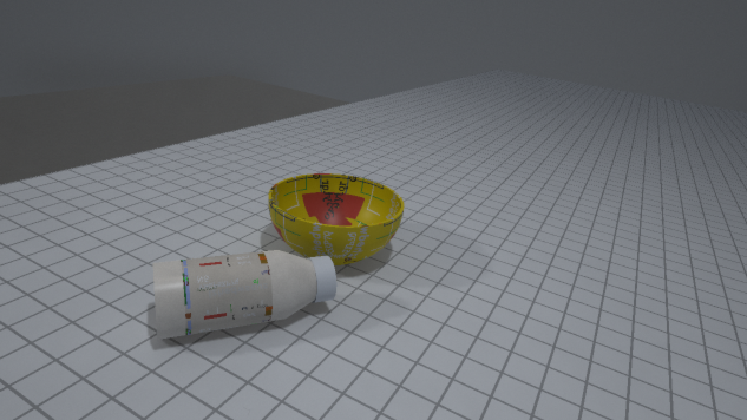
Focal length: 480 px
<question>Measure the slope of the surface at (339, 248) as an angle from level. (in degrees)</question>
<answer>70</answer>
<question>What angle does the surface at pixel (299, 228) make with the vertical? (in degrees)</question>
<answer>5</answer>
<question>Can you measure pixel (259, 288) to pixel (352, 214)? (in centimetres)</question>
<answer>16.1</answer>
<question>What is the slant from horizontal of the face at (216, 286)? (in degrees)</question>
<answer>46</answer>
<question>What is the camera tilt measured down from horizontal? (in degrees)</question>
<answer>24</answer>
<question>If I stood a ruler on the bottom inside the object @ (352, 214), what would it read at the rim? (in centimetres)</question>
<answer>4.9</answer>
